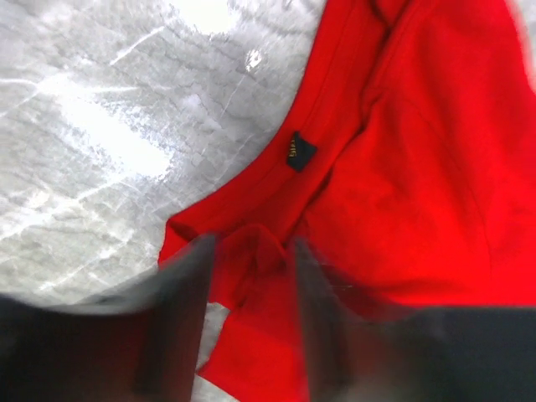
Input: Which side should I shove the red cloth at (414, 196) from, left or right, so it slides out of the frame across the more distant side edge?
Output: right
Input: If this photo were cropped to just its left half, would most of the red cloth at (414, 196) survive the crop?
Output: no
